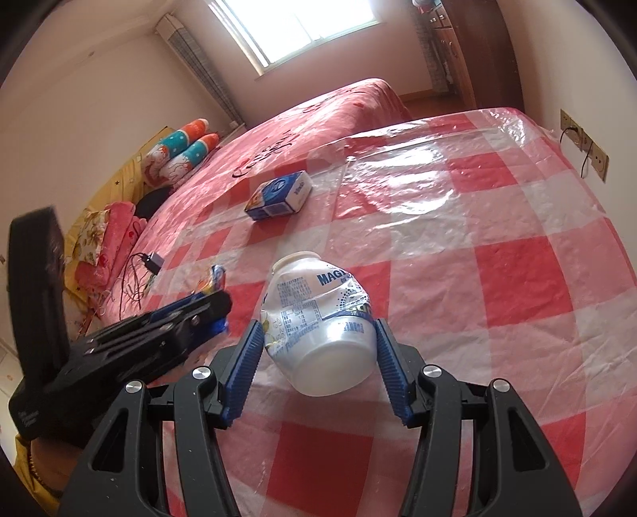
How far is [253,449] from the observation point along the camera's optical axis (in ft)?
0.39

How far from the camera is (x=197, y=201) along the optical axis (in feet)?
3.21

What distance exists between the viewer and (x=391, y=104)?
109.3 centimetres

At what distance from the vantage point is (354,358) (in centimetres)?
9.9

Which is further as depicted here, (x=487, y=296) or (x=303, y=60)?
(x=303, y=60)

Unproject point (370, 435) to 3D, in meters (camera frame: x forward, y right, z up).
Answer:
(0.099, 0.025, -0.086)

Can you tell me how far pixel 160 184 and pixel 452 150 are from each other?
2.25 m

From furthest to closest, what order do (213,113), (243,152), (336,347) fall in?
(213,113)
(243,152)
(336,347)

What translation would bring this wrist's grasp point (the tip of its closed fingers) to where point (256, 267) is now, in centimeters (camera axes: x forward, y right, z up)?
(10.8, -6.5, 3.3)

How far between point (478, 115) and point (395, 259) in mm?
241

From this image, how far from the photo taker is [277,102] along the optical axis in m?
2.29

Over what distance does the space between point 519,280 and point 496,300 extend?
0.02 meters

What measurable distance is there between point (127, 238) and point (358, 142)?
1.76 metres

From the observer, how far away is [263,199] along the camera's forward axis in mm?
271

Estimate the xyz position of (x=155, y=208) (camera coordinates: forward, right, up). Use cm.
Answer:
(160.1, -132.3, 43.8)

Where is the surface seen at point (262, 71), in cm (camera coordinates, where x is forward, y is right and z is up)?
(203.7, -64.1, 212.1)

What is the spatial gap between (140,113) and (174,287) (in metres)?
2.68

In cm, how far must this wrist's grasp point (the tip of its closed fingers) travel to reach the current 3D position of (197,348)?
8.4

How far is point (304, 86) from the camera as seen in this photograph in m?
2.07

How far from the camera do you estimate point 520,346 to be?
0.09 metres

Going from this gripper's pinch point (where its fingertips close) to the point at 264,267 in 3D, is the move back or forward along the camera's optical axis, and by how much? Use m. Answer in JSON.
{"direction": "forward", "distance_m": 0.101}

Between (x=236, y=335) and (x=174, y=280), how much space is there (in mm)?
211

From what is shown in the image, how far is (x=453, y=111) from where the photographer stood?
4.521 ft

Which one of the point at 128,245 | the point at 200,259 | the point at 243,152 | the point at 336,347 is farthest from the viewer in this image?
the point at 128,245

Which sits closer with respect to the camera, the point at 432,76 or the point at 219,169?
the point at 219,169

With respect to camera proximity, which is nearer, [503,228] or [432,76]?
[503,228]

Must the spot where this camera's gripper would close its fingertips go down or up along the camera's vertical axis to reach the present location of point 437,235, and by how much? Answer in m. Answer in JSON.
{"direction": "up", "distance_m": 0.056}
